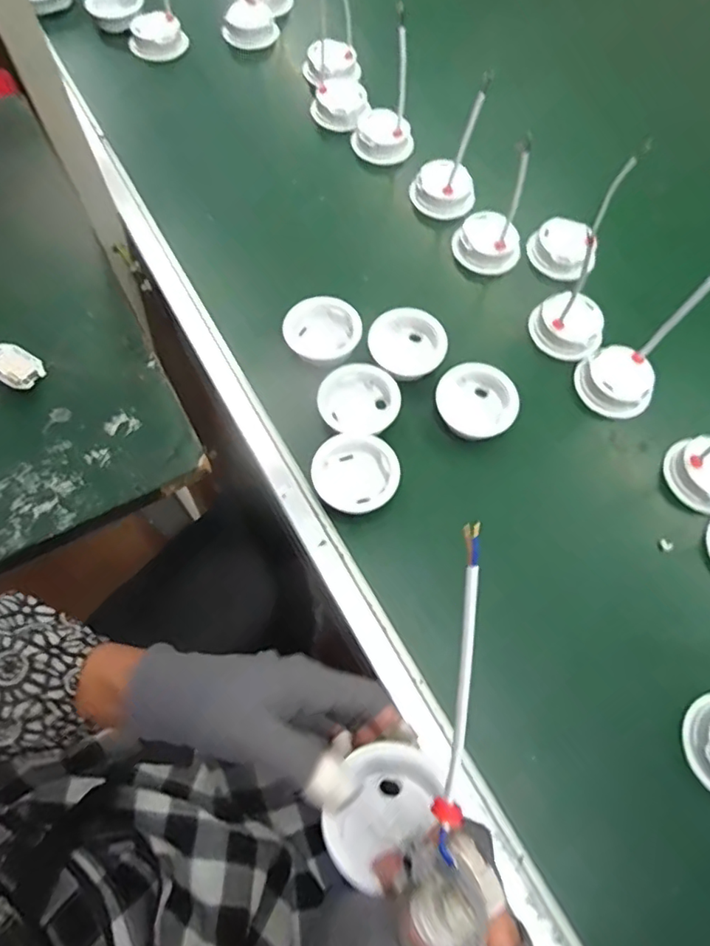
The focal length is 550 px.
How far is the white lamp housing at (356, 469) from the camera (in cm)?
47.2
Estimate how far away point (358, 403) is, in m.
0.493
